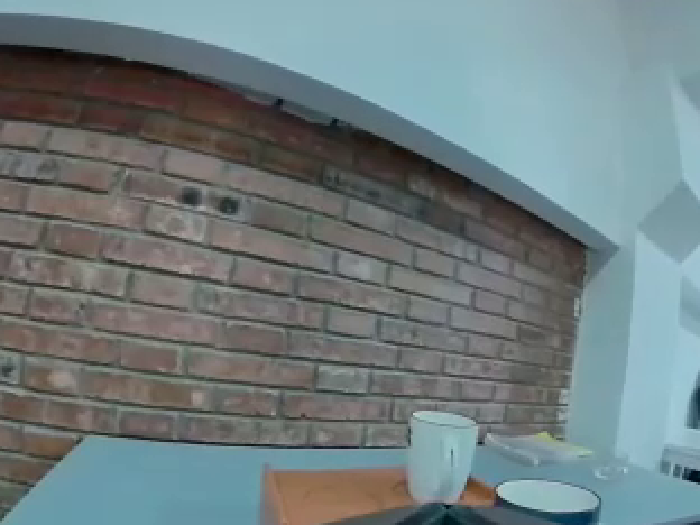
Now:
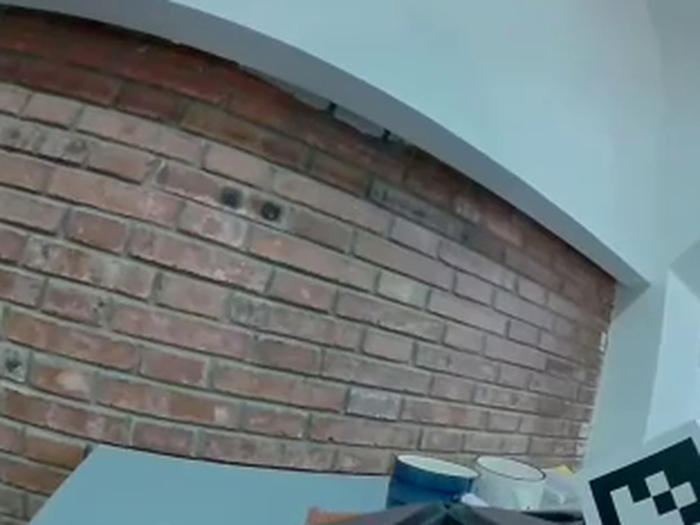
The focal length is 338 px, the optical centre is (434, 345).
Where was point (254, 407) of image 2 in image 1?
[228, 389]
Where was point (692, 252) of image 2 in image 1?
[659, 211]
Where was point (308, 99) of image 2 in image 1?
[257, 98]
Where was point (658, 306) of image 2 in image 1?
[628, 267]
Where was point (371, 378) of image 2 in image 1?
[337, 354]
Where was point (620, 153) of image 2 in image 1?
[577, 119]
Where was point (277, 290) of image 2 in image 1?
[240, 278]
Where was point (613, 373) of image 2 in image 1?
[589, 338]
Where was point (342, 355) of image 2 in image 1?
[307, 335]
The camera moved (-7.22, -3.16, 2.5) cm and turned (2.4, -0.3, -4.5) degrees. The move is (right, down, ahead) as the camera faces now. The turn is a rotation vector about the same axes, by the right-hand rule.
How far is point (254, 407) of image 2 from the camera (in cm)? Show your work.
Match in image 1: (228, 389)
Lens distortion: too large to triangulate
Depth ≈ 53.3 cm
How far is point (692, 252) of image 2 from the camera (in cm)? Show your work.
Match in image 1: (659, 211)
Lens distortion: too large to triangulate
Depth ≈ 91.0 cm
